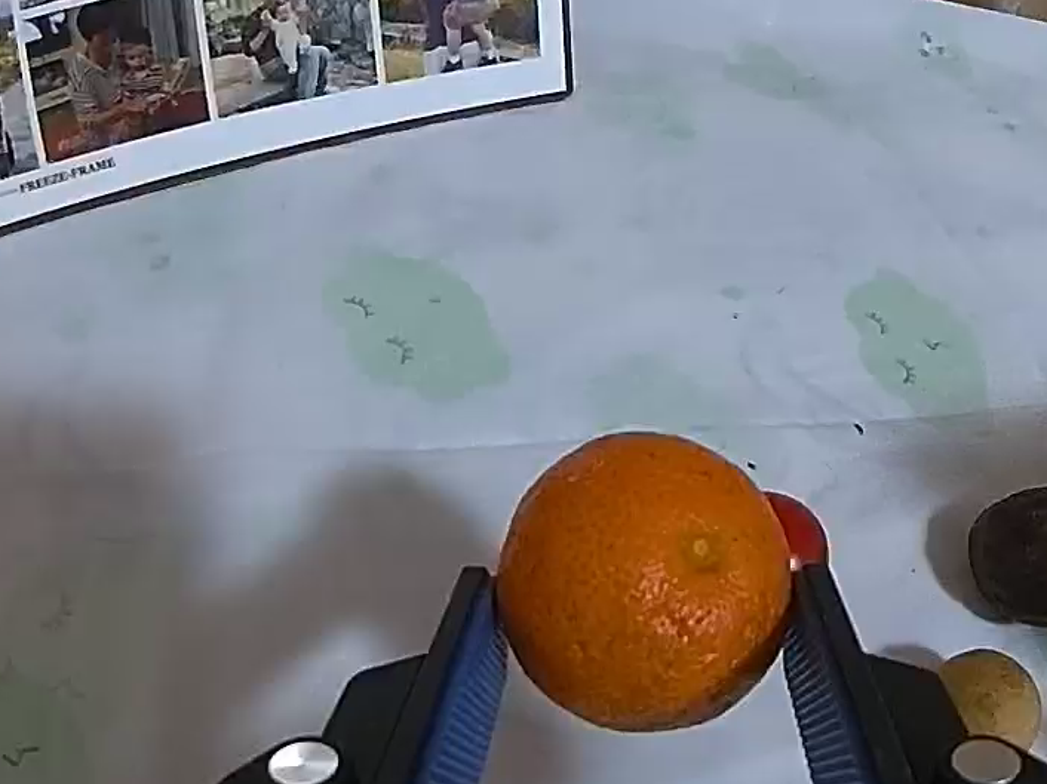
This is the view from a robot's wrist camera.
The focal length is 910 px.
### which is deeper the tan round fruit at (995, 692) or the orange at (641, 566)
the tan round fruit

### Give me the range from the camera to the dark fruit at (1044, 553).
0.193 m

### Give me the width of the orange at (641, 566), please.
0.036 m

